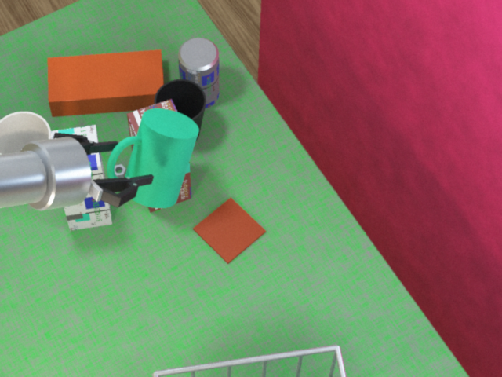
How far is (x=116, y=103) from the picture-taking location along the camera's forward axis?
6.298ft

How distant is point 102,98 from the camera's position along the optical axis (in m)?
1.90

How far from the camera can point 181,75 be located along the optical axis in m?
1.89

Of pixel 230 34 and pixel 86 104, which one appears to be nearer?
pixel 86 104

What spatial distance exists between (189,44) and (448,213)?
56.5 centimetres

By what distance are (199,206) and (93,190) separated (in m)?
0.49

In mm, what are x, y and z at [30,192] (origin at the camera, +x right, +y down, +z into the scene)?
(-256, 4, 1338)

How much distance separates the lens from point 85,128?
170.6 centimetres

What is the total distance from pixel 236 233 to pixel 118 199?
48.0 centimetres

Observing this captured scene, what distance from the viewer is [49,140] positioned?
4.502ft

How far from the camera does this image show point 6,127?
1818 millimetres

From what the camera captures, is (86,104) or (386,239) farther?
(386,239)

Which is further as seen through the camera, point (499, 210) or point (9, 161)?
point (499, 210)

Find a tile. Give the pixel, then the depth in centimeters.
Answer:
(229, 230), 183.6 centimeters

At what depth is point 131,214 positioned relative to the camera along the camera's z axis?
1852 mm

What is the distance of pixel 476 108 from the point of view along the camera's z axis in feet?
5.86

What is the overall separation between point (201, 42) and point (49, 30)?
31.8cm

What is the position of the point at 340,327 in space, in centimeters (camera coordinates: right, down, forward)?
(13.8, 21.3, 176.4)

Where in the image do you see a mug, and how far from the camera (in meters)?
[158, 155], 1.456 meters
